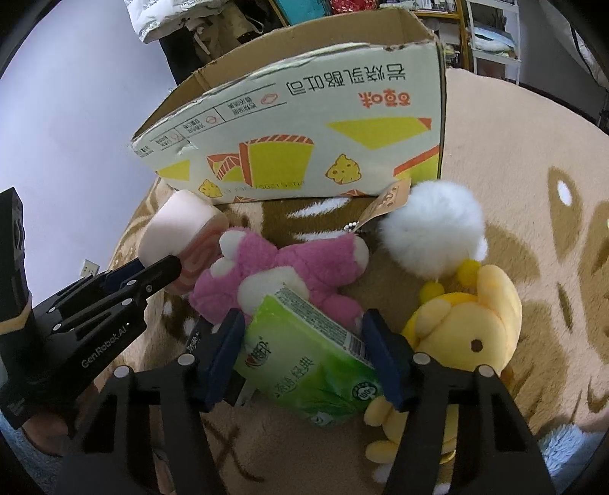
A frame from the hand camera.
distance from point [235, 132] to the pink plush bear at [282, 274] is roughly 9.3 centimetres
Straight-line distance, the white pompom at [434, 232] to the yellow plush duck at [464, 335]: 5.3 centimetres.
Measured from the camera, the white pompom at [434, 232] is 10.5 centimetres away.
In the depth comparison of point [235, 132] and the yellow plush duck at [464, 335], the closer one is the yellow plush duck at [464, 335].
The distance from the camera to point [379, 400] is 8.9 centimetres.
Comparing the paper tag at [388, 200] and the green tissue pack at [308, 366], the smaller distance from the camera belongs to the green tissue pack.
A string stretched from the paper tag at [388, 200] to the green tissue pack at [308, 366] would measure 9.9 centimetres.
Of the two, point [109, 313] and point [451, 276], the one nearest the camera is point [109, 313].
